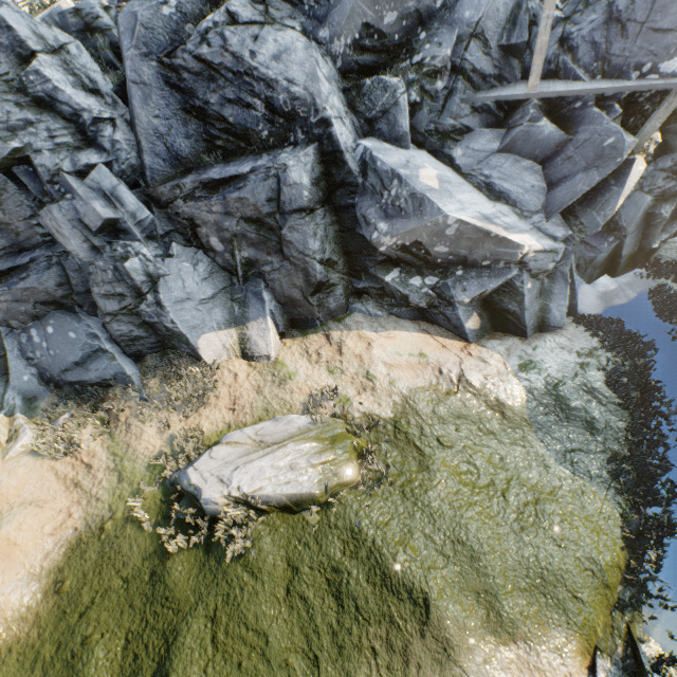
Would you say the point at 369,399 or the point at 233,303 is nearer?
the point at 369,399

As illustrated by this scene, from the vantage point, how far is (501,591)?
19.8 feet

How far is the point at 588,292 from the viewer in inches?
527

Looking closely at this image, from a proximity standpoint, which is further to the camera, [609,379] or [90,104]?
[609,379]

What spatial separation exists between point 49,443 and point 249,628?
244 inches

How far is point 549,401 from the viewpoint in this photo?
9109 mm

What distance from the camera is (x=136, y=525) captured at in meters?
7.11

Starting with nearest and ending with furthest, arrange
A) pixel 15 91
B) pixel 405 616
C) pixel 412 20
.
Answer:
1. pixel 405 616
2. pixel 15 91
3. pixel 412 20

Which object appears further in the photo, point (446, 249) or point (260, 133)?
point (446, 249)

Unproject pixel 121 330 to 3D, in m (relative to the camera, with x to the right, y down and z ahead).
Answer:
(-5.85, -0.21, 9.12)

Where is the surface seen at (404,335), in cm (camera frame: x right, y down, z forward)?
(204, -8, 1042)

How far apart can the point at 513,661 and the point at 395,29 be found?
45.5ft

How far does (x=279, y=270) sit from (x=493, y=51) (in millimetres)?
8576

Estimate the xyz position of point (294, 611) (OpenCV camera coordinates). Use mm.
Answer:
(-776, 4834, 5984)

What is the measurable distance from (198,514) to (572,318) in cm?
1336

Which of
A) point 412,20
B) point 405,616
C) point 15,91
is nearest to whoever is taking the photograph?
point 405,616

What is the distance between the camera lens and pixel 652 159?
1163cm

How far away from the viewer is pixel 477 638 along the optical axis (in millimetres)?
5723

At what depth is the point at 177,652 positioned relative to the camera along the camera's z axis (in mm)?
5648

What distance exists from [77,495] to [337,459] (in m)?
5.84

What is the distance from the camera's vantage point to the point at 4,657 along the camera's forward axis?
5820 millimetres

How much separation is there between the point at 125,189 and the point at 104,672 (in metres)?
9.73

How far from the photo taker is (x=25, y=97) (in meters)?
7.50
